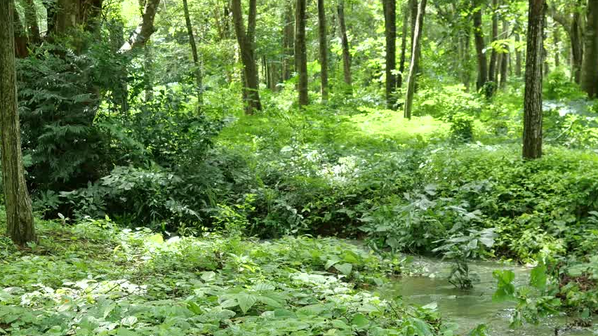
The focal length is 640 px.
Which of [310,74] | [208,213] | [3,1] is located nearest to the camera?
[3,1]

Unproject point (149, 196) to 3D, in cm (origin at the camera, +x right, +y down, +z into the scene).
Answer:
(-255, 48, 1077)

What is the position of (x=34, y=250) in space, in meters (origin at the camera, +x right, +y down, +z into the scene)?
(-3.24, 1.01, 7.65)

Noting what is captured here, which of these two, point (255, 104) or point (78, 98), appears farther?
point (255, 104)

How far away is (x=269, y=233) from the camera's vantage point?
11162mm

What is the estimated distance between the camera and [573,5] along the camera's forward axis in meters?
25.6

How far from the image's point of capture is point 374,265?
7833 mm

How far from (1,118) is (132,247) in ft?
7.62

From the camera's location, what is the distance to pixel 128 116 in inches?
477

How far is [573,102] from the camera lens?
16.7 m

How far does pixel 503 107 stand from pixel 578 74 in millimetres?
5338

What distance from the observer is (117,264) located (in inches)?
296

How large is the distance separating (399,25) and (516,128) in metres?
24.1

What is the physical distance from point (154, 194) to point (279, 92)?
65.4 ft

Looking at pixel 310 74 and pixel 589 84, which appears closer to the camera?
pixel 589 84

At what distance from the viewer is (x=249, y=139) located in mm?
16671

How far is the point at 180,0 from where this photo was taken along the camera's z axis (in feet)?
103

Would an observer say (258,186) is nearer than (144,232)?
No

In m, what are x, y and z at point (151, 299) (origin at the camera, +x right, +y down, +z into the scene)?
(-1.36, 1.22, 5.83)

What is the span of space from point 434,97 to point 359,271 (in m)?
13.4

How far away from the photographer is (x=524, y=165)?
428 inches

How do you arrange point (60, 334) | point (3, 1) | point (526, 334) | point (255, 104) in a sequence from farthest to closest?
point (255, 104)
point (3, 1)
point (526, 334)
point (60, 334)

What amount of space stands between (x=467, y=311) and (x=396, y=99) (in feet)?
52.6
